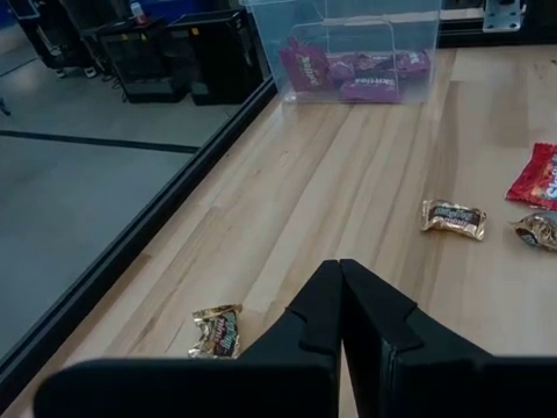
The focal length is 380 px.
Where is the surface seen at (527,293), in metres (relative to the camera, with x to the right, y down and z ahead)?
(0.177, 0.060, 0.255)

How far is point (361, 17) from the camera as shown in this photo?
428 mm

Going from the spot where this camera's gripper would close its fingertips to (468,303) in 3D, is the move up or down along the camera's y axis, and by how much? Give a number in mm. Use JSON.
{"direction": "down", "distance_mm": 48}

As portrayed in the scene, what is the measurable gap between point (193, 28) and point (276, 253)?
2.393m

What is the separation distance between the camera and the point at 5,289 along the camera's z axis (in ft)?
5.623

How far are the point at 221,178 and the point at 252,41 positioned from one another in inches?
86.88

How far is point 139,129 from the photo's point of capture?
8.657 feet

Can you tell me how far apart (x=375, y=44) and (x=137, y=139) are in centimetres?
233.6

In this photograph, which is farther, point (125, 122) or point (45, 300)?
point (125, 122)

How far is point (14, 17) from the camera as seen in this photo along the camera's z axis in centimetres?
354.6

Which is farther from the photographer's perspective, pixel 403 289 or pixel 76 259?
pixel 76 259

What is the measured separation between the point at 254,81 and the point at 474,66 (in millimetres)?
2120

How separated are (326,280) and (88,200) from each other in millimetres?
2271

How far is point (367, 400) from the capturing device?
0.251 feet

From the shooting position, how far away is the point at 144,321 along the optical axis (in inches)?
12.43

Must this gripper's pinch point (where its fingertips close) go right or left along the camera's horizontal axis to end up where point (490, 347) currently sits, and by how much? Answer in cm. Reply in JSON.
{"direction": "right", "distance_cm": 12.1}

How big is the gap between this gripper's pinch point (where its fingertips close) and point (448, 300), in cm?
19.6

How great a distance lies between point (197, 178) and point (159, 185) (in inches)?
66.84

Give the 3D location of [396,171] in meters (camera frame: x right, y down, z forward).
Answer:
(0.123, -0.039, 0.386)

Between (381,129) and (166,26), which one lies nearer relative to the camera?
(381,129)

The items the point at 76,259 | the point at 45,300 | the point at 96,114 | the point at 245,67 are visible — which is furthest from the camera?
the point at 96,114

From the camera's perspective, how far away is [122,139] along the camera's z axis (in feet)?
8.433

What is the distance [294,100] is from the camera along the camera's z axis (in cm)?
54.7

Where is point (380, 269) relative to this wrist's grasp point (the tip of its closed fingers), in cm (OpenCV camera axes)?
(6.6, 2.9, 19.1)

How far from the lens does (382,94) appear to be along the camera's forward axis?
19.15 inches

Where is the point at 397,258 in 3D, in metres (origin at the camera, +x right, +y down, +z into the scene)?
(0.098, 0.041, 0.304)

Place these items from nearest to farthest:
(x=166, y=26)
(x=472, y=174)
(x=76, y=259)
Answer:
(x=472, y=174) → (x=76, y=259) → (x=166, y=26)
